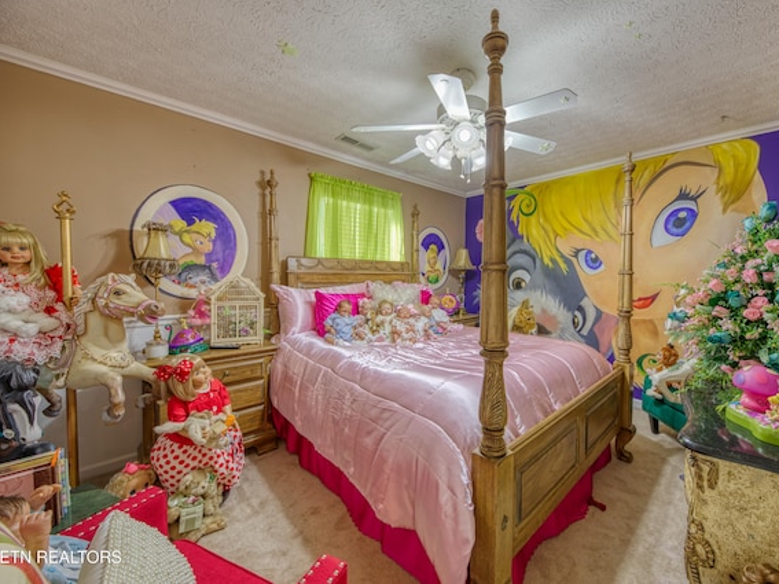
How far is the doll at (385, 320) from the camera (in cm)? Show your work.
Endpoints: (386, 299), (380, 341)
Physical size ~ 34.9 cm
Apparent size = sqrt((386 - 380)**2 + (341 - 299)**2) = 42 px
Focal length ~ 330 px
Depth = focal length * physical size / apparent size = 330 * 34.9 / 42 = 274.2 cm
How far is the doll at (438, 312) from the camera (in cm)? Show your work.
Endpoints: (435, 295), (437, 334)
Physical size ~ 37.7 cm
Apparent size = sqrt((437 - 435)**2 + (334 - 295)**2) = 39 px
Depth = focal length * physical size / apparent size = 330 * 37.7 / 39 = 319.0 cm
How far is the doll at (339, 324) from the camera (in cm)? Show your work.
Endpoints: (342, 299), (342, 343)
Physical size ~ 35.1 cm
Apparent size = 343 - 299 = 44 px
Depth = focal length * physical size / apparent size = 330 * 35.1 / 44 = 263.2 cm
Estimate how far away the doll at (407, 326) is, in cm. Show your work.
Endpoints: (405, 305), (405, 343)
Physical size ~ 32.2 cm
Apparent size = 343 - 305 = 38 px
Depth = focal length * physical size / apparent size = 330 * 32.2 / 38 = 279.6 cm
